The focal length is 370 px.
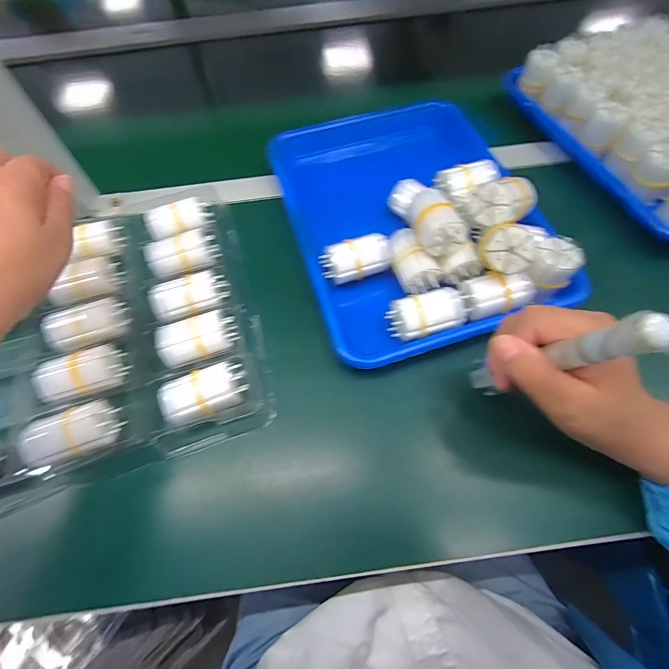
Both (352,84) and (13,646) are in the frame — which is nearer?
(13,646)

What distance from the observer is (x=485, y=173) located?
393 mm

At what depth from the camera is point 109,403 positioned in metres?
0.31

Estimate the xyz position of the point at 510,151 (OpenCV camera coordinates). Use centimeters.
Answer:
(24.2, -25.1, 50.1)

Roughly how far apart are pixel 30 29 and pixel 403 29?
1428 mm

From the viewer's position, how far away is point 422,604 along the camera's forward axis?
32.3 cm

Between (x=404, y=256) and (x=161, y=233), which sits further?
(x=161, y=233)

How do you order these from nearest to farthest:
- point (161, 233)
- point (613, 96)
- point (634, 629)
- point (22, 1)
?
point (161, 233) → point (613, 96) → point (634, 629) → point (22, 1)

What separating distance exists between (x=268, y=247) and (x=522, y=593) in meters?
0.49

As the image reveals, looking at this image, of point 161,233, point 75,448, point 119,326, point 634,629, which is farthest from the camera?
point 634,629

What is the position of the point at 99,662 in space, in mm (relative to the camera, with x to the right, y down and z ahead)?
(-319, 446, 496)

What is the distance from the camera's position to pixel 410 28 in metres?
1.38

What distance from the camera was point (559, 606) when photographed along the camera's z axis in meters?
0.40

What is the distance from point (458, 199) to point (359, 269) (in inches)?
5.24

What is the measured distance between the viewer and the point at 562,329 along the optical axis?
0.707 ft

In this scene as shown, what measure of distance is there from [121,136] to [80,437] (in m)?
1.40

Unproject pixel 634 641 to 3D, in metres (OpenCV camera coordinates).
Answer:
(0.431, 0.441, 0.525)

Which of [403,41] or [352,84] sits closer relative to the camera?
[403,41]

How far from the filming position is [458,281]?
347 millimetres

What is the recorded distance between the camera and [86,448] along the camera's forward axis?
0.959ft

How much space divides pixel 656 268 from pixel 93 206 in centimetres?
109.9

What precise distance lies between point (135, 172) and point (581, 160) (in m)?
1.45

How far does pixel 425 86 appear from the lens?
149.5 centimetres
